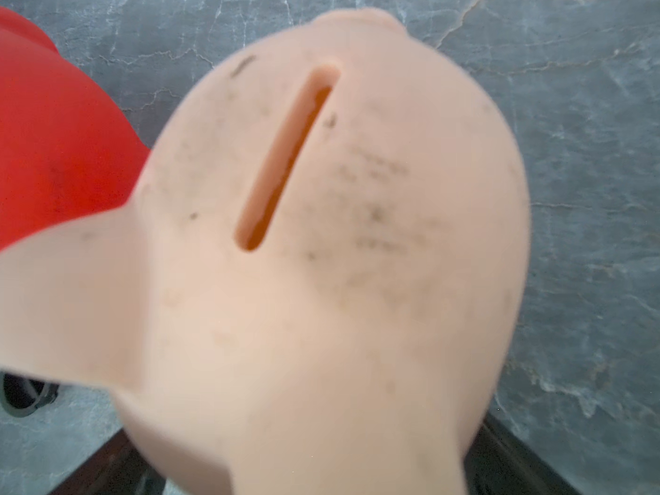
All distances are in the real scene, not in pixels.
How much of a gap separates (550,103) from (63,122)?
0.643 ft

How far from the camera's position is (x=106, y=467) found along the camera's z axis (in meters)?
0.062

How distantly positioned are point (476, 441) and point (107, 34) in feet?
0.939

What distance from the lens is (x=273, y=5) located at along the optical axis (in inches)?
7.14

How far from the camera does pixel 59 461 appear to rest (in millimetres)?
153

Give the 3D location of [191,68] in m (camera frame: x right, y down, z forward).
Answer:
(-0.084, -0.101, 0.184)

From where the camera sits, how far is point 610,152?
13.7cm

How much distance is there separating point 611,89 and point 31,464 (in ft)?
1.049

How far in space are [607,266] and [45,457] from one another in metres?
0.269

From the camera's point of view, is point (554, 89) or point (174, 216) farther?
point (554, 89)

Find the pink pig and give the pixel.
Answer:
(358, 274)

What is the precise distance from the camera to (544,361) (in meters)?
0.127

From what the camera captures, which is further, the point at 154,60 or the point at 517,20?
the point at 154,60

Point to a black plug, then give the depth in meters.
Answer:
[24,395], 0.158 meters

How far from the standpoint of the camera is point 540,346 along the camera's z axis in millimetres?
128

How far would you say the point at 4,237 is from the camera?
9.3 centimetres

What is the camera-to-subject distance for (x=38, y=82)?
0.101m

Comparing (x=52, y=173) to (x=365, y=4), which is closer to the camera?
(x=52, y=173)

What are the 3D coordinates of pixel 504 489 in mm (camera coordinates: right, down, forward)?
(39, 50, 75)
